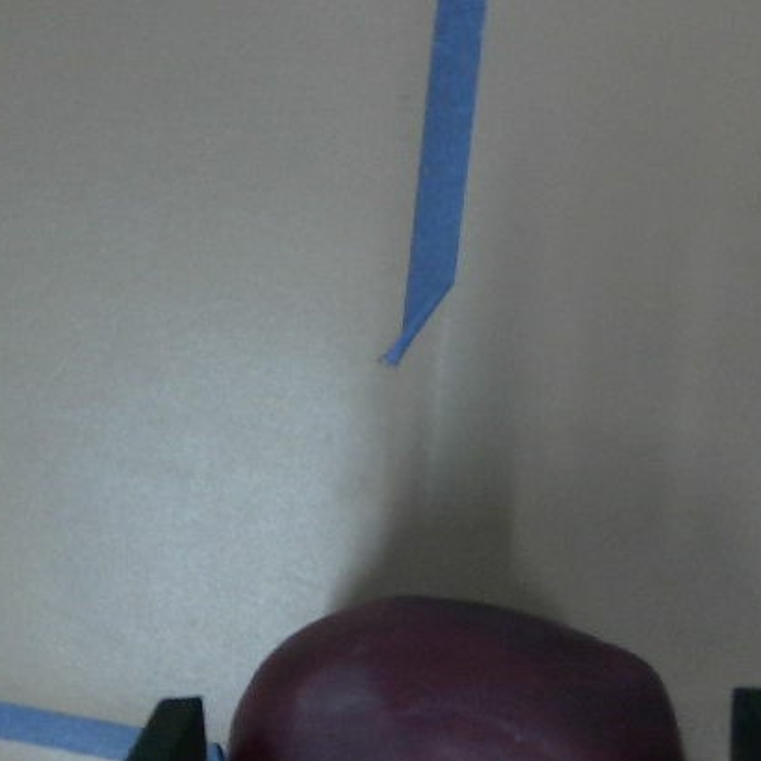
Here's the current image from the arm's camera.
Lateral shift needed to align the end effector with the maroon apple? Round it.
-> 0.01 m left
